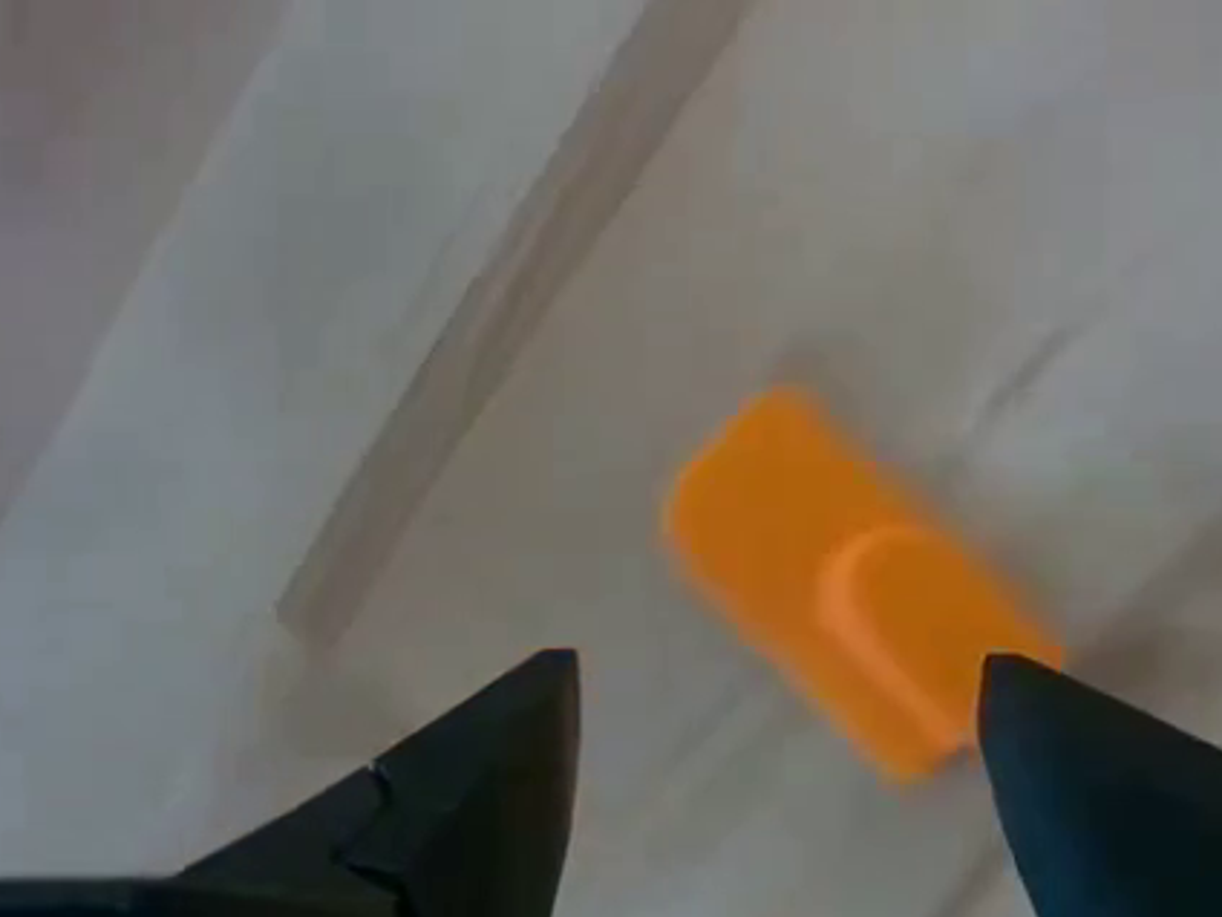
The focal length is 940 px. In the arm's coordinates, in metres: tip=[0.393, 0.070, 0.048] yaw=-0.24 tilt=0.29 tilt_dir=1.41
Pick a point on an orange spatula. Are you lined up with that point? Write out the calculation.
Orange spatula: at (857, 586)
Where the gripper would land: (773, 645)
Gap right in the picture ≈ 0.012 m
Gap up in the picture ≈ 0.008 m
Picture right, in the arm's axes = (cos(yaw), sin(yaw)) = (cos(-0.24), sin(-0.24)) = (0.971, -0.238)
Picture up, in the arm's axes = (-sin(yaw), cos(yaw)) = (0.238, 0.971)
Move = gap right · picture right + gap up · picture up = 0.012 · (0.971, -0.238) + 0.008 · (0.238, 0.971) = (0.014, 0.005) m
Goal = tip + move = (0.393, 0.070) + (0.014, 0.005) = (0.407, 0.075) m
Length of the move = √(0.014² + 0.005²) = 0.015 m
Lined up (within 0.02 m)? 0.015 < 0.02, so yes
